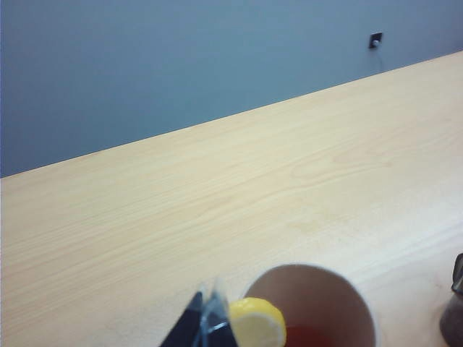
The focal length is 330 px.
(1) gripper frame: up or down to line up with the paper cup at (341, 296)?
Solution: down
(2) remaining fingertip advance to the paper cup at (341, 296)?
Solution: 7.3 cm
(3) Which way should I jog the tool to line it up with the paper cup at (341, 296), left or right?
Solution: right
